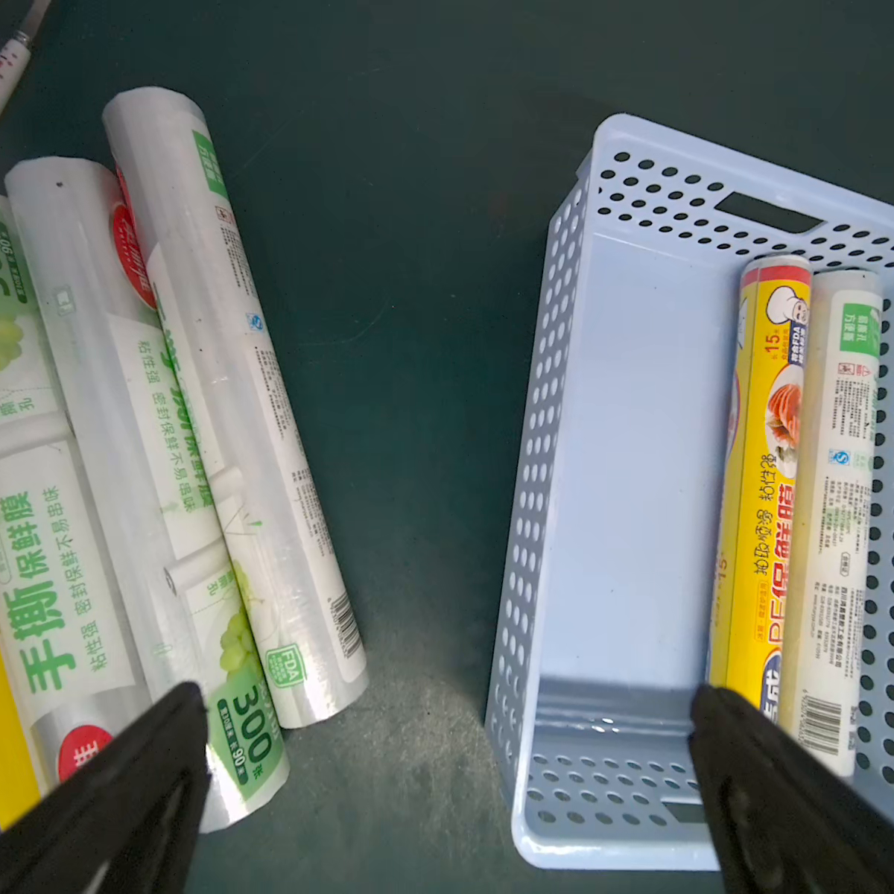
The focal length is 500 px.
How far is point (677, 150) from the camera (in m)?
0.262
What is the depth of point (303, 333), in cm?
29.4
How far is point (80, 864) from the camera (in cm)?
6.5
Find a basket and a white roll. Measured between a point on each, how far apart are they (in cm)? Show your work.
Basket: at (675, 209), depth ≈ 30.6 cm
White roll: at (198, 271), depth ≈ 24.0 cm
Gap across the image ≈ 26.3 cm
Depth gap = 30.6 − 24.0 = 6.6 cm
Straight-line distance = √(gap across the image² + depth gap²) = √(26.3² + 6.6²) = 27.1 cm
